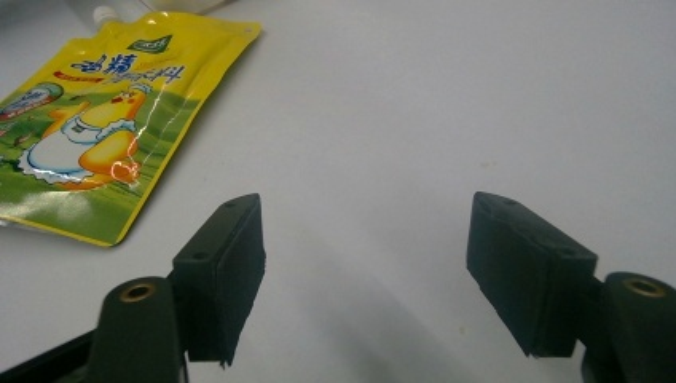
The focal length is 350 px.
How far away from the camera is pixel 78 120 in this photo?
7.61 inches

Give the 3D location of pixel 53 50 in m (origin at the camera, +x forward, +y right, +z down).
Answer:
(0.292, -0.241, -0.119)

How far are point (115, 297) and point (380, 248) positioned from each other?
0.355ft

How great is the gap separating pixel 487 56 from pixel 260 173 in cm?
16.8

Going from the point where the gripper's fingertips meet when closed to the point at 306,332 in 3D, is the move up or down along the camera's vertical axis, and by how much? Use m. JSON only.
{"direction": "down", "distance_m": 0.048}

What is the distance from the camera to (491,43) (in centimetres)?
23.9

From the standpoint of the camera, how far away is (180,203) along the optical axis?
179 mm

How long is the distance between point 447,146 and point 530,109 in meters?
0.057

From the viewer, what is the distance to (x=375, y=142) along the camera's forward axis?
0.629 ft

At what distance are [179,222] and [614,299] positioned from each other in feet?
0.555

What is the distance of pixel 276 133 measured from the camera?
204 mm

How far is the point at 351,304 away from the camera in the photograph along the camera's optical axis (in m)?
0.139

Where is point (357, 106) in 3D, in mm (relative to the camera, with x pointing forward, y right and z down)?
(212, 13, -52)

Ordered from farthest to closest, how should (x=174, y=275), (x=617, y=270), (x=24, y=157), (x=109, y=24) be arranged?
(x=109, y=24)
(x=24, y=157)
(x=617, y=270)
(x=174, y=275)

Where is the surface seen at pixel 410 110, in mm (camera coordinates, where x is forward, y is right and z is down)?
(205, 43, -47)

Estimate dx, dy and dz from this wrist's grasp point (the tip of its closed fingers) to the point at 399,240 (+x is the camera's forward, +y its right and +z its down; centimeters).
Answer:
(4.2, 1.9, 1.5)

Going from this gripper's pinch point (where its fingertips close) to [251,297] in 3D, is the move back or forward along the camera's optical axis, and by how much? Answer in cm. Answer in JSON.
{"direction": "back", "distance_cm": 2.8}

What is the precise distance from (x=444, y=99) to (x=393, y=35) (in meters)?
0.080

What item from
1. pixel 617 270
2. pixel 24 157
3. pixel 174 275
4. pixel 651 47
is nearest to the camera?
pixel 174 275

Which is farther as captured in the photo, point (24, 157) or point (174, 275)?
point (24, 157)

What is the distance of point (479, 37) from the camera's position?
24.5 centimetres

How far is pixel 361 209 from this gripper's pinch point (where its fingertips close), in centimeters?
5.4

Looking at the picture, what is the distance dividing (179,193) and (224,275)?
130mm

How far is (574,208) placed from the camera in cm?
15.6

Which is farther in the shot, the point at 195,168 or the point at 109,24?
the point at 109,24

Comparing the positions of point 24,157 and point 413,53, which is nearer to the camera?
point 24,157

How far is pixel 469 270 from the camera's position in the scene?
0.097 meters
